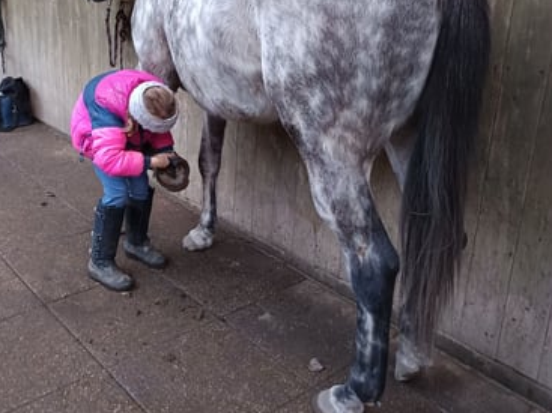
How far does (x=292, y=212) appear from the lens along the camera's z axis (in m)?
2.67

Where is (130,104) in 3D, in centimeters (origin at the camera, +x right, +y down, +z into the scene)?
(-56, -39, 213)

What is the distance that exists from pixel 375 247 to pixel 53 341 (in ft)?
3.96

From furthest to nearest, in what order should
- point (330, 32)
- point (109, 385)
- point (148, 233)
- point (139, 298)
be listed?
1. point (148, 233)
2. point (139, 298)
3. point (109, 385)
4. point (330, 32)

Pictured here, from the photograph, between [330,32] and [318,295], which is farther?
[318,295]

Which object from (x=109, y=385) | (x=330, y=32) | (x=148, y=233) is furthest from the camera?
(x=148, y=233)

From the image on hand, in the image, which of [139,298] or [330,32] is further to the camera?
[139,298]

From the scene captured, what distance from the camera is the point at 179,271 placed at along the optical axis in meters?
2.62

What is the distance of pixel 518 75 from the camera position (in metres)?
1.80

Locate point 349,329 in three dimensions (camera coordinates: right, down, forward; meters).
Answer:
(0.27, 0.46, 2.30)

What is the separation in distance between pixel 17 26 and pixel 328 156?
13.3 feet

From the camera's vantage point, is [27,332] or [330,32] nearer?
[330,32]

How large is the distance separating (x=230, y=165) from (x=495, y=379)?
1495mm

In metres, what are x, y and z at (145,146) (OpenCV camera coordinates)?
(-0.56, -0.26, 2.42)

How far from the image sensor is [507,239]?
195cm

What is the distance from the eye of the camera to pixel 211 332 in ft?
7.28

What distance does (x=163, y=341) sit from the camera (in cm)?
215

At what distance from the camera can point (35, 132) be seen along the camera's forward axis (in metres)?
4.39

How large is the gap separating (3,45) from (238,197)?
132 inches

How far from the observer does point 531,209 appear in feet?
6.15

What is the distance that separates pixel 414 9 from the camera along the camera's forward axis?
59.8 inches

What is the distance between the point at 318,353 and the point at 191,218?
4.18 feet

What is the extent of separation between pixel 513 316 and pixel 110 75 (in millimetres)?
1699
